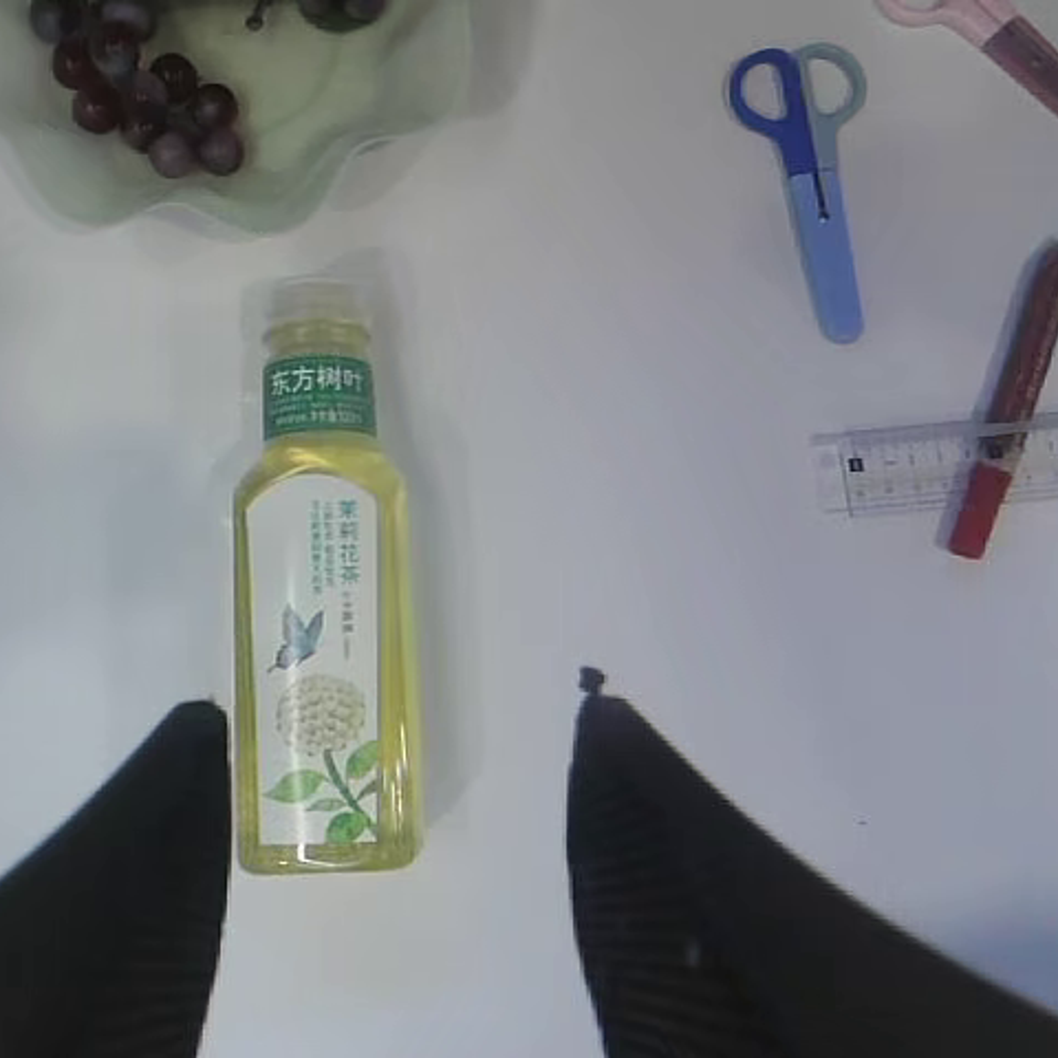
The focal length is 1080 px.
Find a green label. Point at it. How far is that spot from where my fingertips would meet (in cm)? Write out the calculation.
Where the fingertips would meet: pixel (399, 778), depth ≈ 12.0 cm
Green label: pixel (311, 391), depth ≈ 38.1 cm
Forward = object depth − fingertip depth = 38.1 − 12.0 = 26.1 cm
Right of the fingertips ≈ -2.6 cm
Down from the fingertips ≈ -6.8 cm
Total distance = √(forward² + right² + down²) = √(26.1² + (-2.6)² + (-6.8)²) = 27.1 cm
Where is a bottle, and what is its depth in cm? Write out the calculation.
Position in the image: (325, 622)
Edges: (318, 280), (330, 868)
Apparent size = √((330 − 318)² + (868 − 280)²) = 588 px
True size ≈ 20.4 cm
Distance = focal length × true size ÷ apparent size = 1080 × 20.4 ÷ 588 = 37.5 cm
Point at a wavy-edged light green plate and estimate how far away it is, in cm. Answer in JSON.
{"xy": [325, 98], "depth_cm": 45.1}
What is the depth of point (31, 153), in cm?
40.3
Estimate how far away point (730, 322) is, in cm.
42.7
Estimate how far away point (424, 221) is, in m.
0.443
